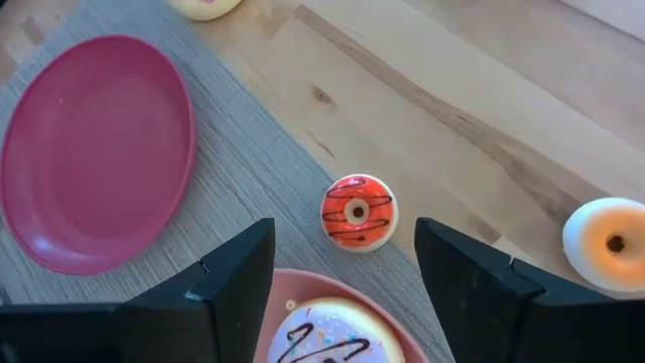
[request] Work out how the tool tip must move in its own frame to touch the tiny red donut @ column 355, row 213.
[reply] Right by 1.2 cm, down by 3.9 cm, forward by 9.7 cm.
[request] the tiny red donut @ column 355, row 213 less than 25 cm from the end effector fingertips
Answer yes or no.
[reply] Yes.
